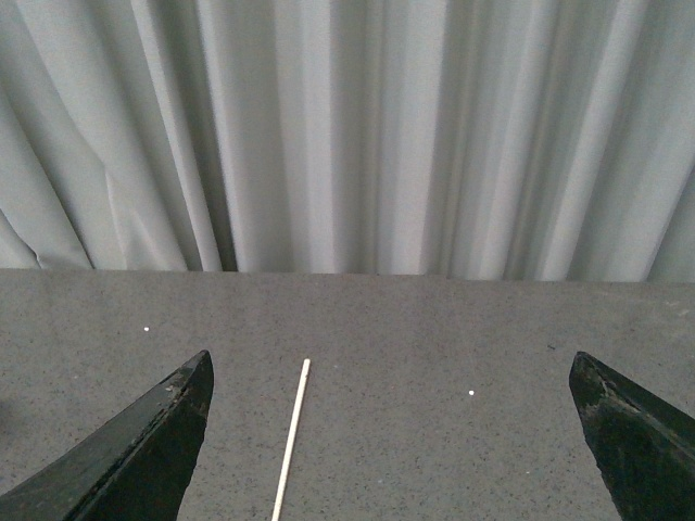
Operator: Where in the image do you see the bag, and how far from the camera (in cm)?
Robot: I'd need a view that shows the bag, and this one doesn't.
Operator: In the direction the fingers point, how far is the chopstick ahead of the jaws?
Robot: 19.8 centimeters from the fingertips.
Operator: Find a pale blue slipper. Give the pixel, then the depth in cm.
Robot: I don't see a pale blue slipper.
